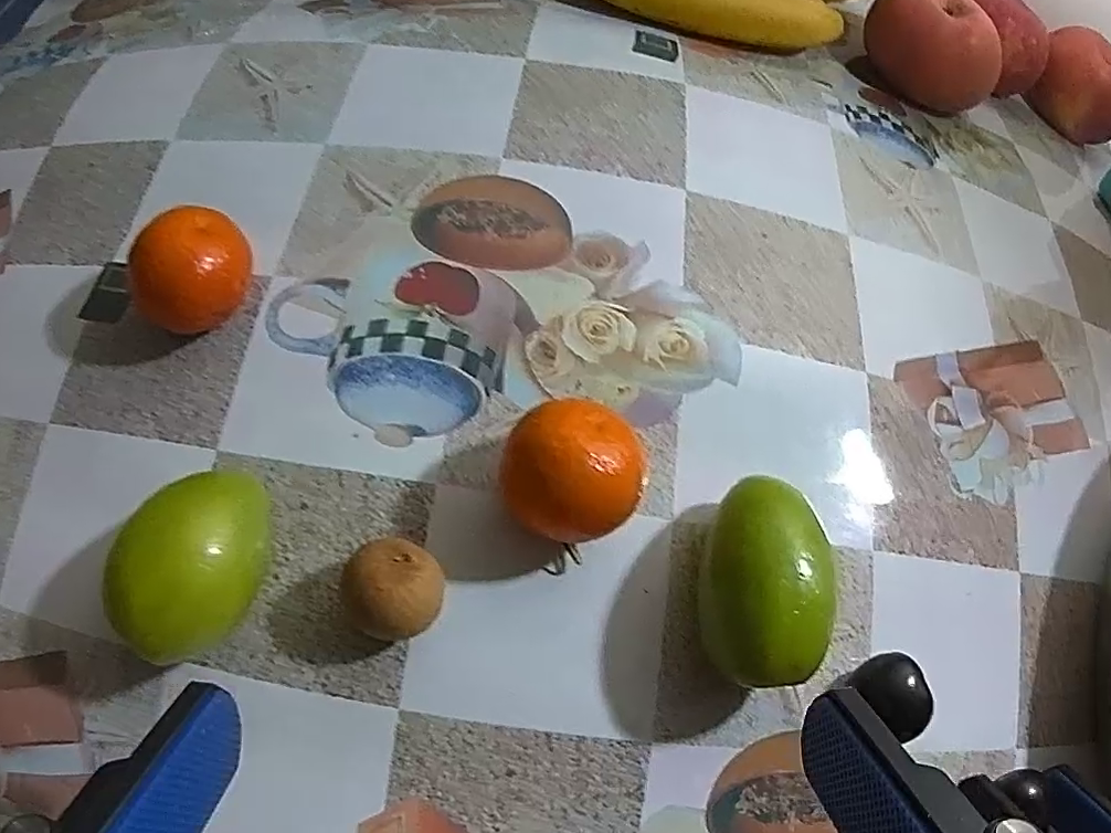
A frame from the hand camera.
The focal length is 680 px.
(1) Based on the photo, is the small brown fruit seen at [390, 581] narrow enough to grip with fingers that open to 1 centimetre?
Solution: No.
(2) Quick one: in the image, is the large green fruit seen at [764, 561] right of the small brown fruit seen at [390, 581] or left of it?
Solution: Right.
